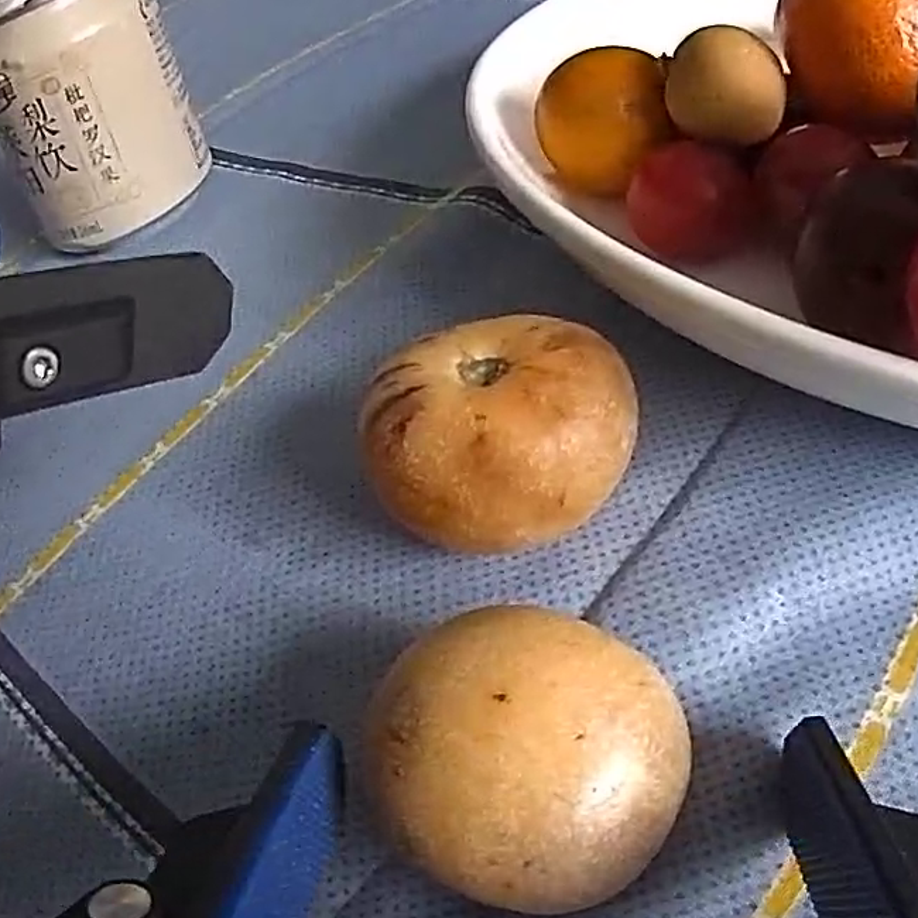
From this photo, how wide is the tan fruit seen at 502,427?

It measures about 45 mm.

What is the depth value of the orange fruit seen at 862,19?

About 154 mm from the camera.

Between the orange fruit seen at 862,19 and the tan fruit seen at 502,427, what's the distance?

Estimated: 118 mm.

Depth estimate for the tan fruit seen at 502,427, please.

It's 132 mm away.

